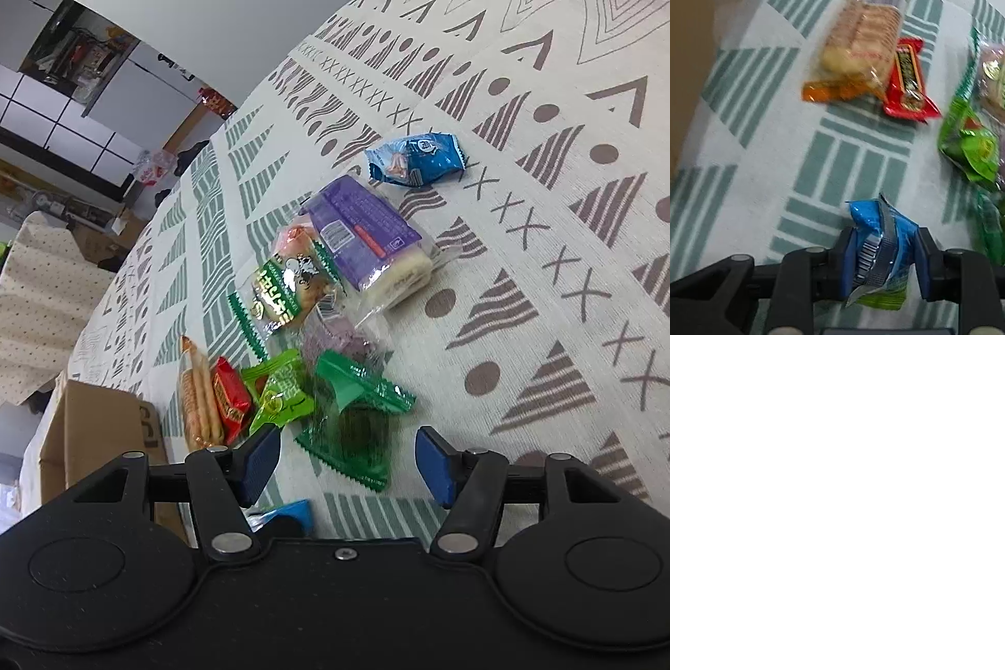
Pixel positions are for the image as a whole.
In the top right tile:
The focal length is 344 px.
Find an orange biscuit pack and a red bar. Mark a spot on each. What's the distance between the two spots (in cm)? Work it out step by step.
Orange biscuit pack: at (859, 42), depth: about 18.3 cm
Red bar: at (907, 81), depth: about 19.8 cm
Gap across the image: about 3.3 cm
Depth gap = 19.8 - 18.3 = 1.5 cm
Distance = sqrt(gap across the image^2 + depth gap^2) = sqrt(3.3^2 + 1.5^2) = 3.6 cm
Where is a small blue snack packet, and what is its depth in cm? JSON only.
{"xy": [878, 252], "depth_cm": 13.0}
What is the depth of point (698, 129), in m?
0.154
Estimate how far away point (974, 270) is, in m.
0.089
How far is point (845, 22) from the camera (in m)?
0.193
